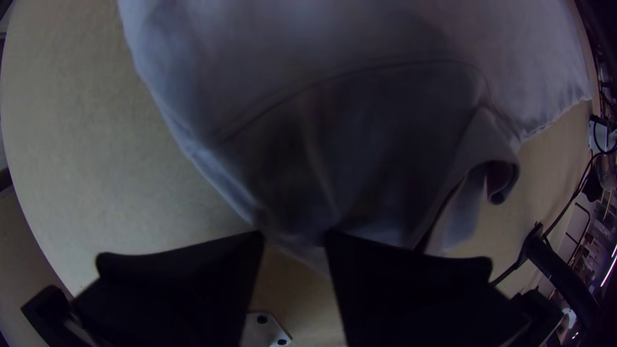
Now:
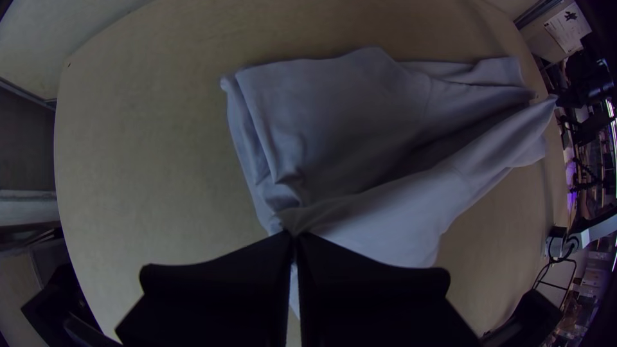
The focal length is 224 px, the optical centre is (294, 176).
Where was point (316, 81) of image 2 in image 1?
out of view
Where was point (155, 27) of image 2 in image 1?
out of view
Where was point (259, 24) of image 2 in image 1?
out of view
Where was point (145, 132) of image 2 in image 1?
out of view
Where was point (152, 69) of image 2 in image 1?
out of view
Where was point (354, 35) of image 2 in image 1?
out of view
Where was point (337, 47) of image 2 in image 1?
out of view
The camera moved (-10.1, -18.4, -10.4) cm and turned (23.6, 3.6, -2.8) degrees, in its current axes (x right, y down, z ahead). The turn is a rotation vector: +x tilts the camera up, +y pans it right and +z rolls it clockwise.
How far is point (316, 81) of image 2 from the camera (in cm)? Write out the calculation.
Same point in image 1: out of view, so can't triangulate
Depth by eye: about 20.1 cm
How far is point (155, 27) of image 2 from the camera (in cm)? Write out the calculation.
Same point in image 1: out of view, so can't triangulate
Depth by eye: about 22.0 cm
